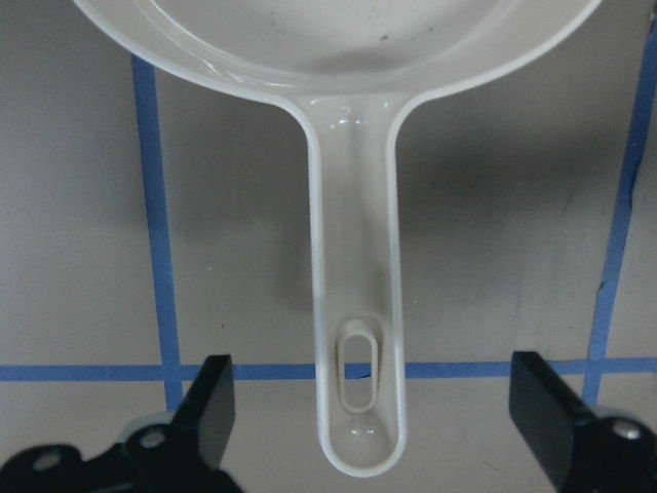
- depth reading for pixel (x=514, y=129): 23.3 cm
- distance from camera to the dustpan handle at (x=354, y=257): 16.9 cm
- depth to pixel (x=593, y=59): 22.5 cm
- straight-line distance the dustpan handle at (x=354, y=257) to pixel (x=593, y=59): 15.8 cm
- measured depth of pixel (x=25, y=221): 23.4 cm
